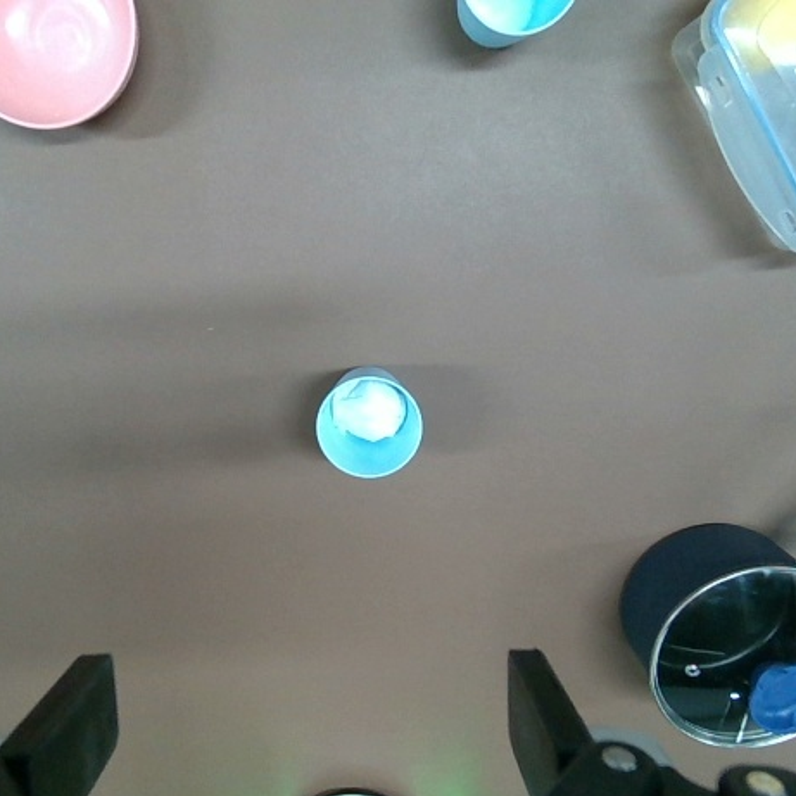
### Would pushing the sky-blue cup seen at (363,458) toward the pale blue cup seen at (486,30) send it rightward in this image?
yes

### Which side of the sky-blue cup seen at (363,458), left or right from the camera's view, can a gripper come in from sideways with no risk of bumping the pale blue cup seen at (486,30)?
left

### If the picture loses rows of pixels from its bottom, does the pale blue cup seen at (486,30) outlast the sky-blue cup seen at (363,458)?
yes

